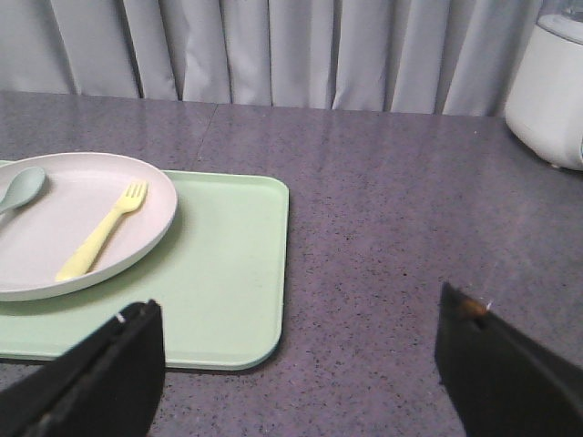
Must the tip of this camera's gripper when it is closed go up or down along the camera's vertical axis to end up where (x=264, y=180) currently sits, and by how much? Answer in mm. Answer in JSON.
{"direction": "up", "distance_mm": 64}

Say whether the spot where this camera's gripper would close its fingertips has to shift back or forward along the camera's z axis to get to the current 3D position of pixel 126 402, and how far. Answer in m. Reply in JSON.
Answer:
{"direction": "back", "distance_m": 0.022}

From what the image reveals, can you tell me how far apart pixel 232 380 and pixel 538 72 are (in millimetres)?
547

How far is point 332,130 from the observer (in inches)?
26.86

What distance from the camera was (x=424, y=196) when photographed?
1.761 feet

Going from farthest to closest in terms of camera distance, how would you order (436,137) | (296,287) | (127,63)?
1. (127,63)
2. (436,137)
3. (296,287)

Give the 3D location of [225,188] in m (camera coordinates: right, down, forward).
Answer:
(-0.074, -0.023, 0.526)

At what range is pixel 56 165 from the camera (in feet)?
1.671

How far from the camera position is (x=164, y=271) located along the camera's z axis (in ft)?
1.327

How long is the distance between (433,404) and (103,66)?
0.690 m

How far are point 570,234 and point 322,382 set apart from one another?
0.337m

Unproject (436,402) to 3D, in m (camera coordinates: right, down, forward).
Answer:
(0.102, 0.134, 0.312)

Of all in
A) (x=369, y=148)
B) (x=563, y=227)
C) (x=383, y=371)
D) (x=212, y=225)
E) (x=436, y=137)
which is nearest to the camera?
(x=383, y=371)

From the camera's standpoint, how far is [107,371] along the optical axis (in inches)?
3.40

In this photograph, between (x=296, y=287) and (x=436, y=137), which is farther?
(x=436, y=137)

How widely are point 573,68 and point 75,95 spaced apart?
72.2 centimetres

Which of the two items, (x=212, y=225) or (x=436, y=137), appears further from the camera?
(x=436, y=137)

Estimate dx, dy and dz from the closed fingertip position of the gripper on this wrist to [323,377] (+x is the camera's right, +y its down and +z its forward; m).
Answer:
(0.022, 0.090, 0.207)

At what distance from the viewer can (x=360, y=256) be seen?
1.436 feet

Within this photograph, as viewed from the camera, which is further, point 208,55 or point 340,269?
point 208,55

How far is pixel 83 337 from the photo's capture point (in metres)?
0.342

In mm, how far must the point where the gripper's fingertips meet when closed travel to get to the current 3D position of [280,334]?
232

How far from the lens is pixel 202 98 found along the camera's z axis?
75.6cm

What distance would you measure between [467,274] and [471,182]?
18.5 centimetres

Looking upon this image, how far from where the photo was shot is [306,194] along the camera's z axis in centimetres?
52.8

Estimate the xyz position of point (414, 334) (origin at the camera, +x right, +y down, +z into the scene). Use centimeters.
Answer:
(10.0, 10.1, 36.0)
